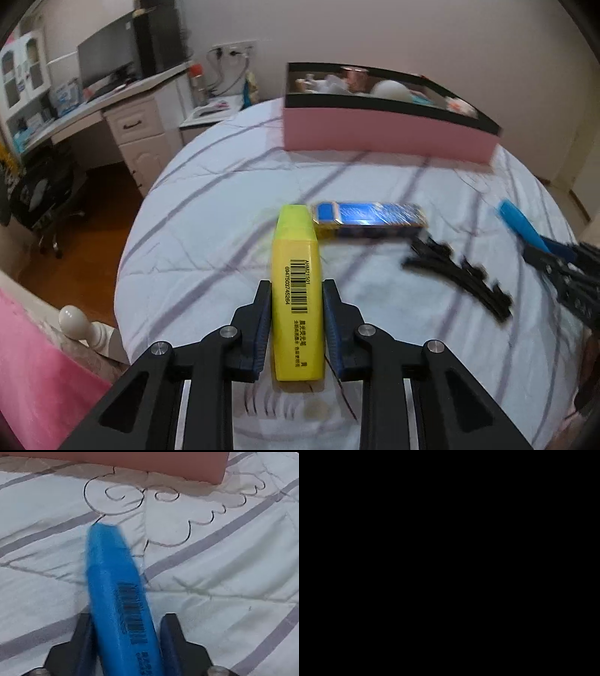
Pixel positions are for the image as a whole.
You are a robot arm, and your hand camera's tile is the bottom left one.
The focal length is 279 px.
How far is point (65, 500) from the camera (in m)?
0.18
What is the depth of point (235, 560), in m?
0.15
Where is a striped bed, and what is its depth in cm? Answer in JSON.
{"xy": [222, 560], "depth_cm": 14.6}
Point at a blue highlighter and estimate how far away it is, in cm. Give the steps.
Position in the image: (127, 632)
Opposite edges: (97, 633), (152, 620)
Size in the image = √((152 − 97)² + (633 − 620)²) = 57 px
Physical size ≈ 2.2 cm
Distance = focal length × physical size / size in the image = 279 × 2.2 / 57 = 10.8 cm
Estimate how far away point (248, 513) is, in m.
0.18
